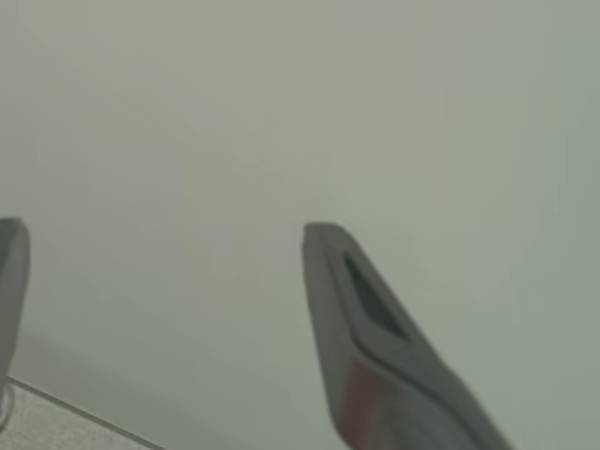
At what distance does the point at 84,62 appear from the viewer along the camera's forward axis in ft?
1.502

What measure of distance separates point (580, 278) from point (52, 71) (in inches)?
15.60

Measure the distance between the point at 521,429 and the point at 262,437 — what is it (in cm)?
20.5

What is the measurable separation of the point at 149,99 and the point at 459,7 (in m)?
0.200

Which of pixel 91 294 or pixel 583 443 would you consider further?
pixel 583 443

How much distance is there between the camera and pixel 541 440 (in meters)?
0.636

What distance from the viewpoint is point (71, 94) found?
470mm

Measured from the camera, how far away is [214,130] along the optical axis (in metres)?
0.487

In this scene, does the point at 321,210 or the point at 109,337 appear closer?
the point at 321,210

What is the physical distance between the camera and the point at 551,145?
502mm

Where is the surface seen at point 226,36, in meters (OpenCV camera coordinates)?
(-0.046, -0.120, 0.453)

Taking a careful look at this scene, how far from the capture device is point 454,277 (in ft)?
1.814

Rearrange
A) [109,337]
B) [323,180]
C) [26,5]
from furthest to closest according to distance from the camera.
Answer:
[109,337] → [323,180] → [26,5]

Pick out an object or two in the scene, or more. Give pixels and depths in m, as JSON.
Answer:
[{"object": "wall", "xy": [515, 25], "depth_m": 0.459}]

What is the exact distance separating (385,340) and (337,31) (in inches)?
15.35

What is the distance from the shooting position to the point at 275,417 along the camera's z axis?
618mm

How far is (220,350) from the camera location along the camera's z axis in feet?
1.911

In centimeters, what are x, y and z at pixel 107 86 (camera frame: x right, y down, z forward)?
(-12.9, -9.4, 46.7)
